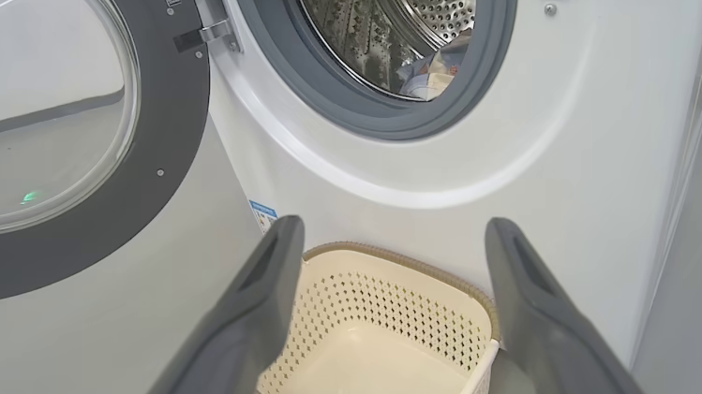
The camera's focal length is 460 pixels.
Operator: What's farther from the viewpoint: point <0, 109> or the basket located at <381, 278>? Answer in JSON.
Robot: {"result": "basket located at <381, 278>"}
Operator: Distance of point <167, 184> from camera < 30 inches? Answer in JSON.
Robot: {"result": true}
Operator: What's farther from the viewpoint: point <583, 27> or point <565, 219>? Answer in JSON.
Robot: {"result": "point <565, 219>"}
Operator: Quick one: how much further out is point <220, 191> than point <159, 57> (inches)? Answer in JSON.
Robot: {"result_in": 23.1}
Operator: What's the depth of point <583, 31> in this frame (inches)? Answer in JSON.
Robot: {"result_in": 12.7}
